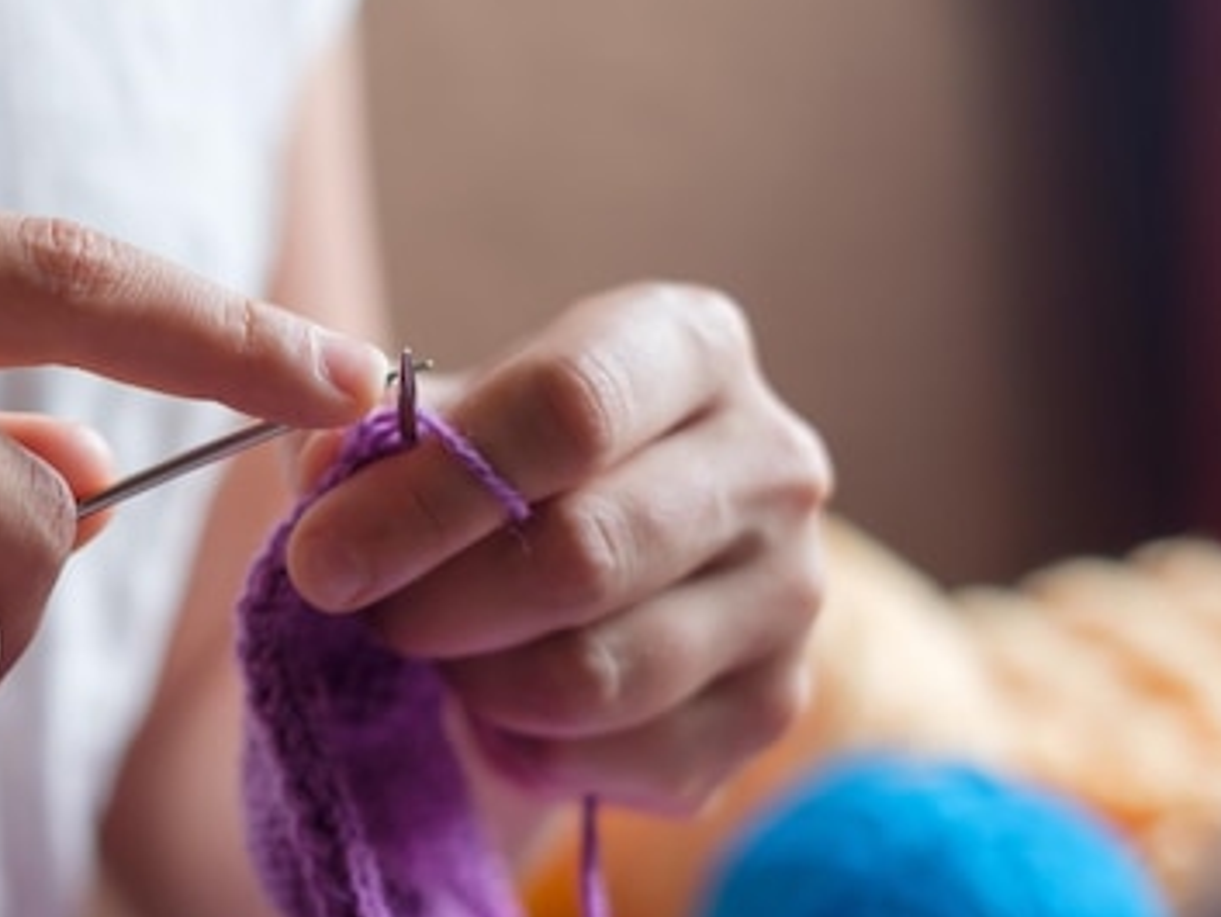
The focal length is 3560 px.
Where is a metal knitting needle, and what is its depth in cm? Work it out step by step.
Position in the image: (240, 444)
Edges: (81, 503), (416, 389)
Size in pixels = √((416 − 81)² + (503 − 389)²) = 354 px
Real size ≈ 4.4 cm
Distance from the camera = focal length × real size / size in pixels = 3560 × 4.4 / 354 = 44.2 cm
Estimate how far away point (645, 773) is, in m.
0.511
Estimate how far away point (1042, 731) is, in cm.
80.6
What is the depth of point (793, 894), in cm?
66.3
